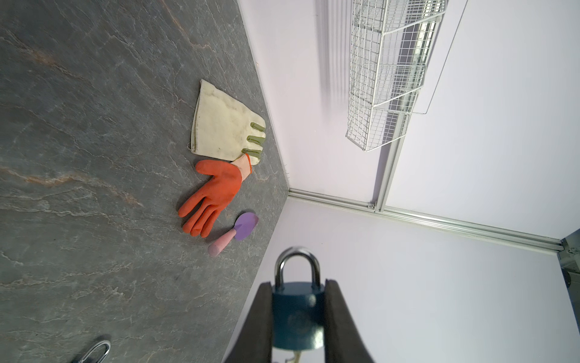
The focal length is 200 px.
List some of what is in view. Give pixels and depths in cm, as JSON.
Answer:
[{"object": "blue padlock", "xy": [298, 314], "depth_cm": 8.4}]

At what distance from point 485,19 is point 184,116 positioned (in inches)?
21.67

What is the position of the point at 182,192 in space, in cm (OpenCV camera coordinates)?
(-20.4, 2.3, 37.4)

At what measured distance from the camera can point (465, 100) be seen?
1.507 feet

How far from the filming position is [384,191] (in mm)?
732

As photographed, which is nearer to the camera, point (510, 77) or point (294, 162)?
point (510, 77)

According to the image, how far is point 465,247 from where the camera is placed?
73.4 cm

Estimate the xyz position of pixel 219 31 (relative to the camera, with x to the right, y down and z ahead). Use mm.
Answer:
(-147, -272, 402)

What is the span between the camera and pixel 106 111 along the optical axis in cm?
25.1

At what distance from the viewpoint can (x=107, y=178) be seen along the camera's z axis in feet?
0.86

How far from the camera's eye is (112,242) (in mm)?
278

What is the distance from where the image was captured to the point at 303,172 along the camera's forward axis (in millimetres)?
854

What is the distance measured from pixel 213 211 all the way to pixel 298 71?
1.316 feet

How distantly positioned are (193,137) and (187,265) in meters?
0.24

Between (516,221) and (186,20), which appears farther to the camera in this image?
(516,221)

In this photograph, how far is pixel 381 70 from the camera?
478mm

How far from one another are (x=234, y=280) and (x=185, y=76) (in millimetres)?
500

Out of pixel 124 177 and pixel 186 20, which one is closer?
pixel 124 177
